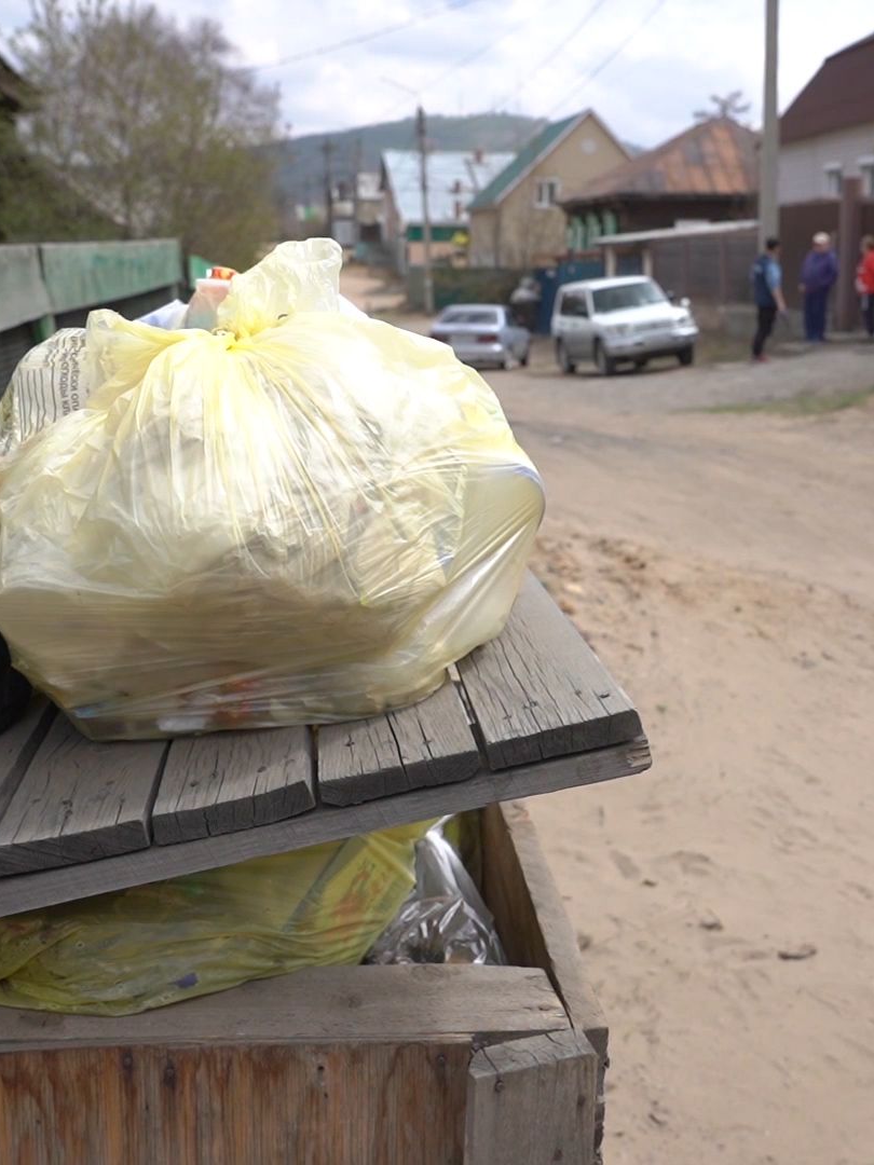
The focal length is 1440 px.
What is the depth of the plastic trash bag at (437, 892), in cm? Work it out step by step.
Opposite edges: (442, 820), (441, 963)
Physical size ~ 24.3 cm
Apparent size = sqrt((442 - 441)**2 + (963 - 820)**2) = 143 px
Depth = focal length * physical size / apparent size = 1440 * 24.3 / 143 = 244.7 cm
